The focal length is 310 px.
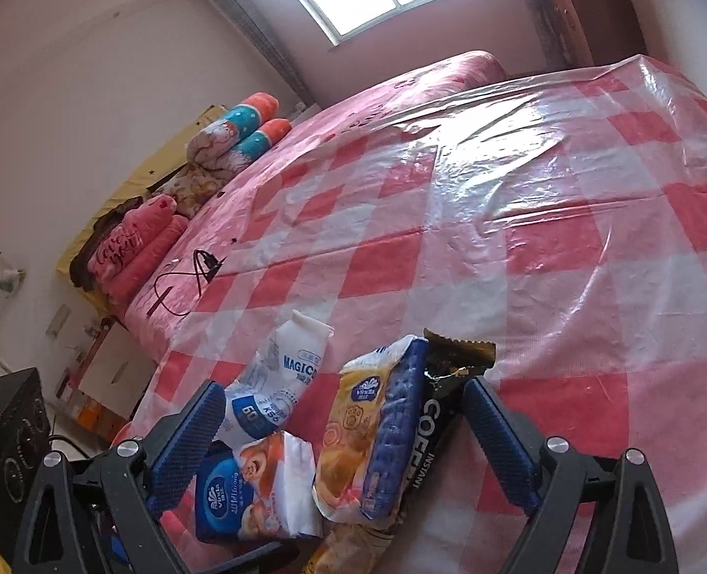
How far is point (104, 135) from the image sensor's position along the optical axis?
5.114 ft

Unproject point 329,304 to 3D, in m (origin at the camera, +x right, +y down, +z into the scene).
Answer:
(-0.017, 0.012, 0.216)

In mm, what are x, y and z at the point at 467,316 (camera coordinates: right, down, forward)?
(57, 15, 148)

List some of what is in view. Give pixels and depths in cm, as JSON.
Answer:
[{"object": "snack bag", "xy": [370, 448], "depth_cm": 10.3}, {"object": "checked tablecloth", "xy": [572, 276], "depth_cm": 12.5}]

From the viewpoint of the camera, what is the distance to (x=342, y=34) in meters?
2.125

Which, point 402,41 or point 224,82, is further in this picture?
point 224,82

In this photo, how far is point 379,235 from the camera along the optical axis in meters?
0.236

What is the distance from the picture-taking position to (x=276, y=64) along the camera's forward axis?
2370mm

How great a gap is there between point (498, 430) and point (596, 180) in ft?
0.567

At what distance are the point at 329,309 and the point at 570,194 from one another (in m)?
0.179

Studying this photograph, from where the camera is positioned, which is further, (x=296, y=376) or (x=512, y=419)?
(x=296, y=376)

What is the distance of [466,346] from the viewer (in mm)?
120

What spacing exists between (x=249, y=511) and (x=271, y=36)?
333.1 centimetres

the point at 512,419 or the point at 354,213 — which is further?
the point at 354,213

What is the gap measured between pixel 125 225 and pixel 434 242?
1762 mm

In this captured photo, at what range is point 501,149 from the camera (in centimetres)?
22.2

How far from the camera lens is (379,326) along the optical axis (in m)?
0.177

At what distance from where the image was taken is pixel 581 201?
5.75 inches
